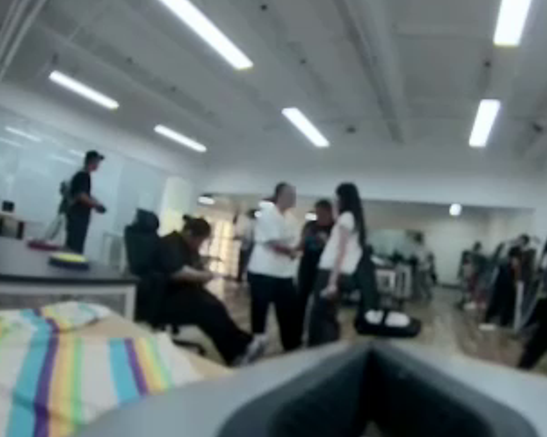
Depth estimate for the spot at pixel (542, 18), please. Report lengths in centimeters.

approximately 133.7 cm

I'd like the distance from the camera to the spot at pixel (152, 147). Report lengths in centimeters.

approximately 607.0 cm

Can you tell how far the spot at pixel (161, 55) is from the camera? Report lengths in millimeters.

approximately 4039 mm

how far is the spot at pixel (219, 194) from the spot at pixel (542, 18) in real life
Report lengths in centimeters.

approximately 672.6 cm

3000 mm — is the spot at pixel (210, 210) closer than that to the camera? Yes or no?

no

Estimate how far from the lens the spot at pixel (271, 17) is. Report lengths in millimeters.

approximately 2824 mm

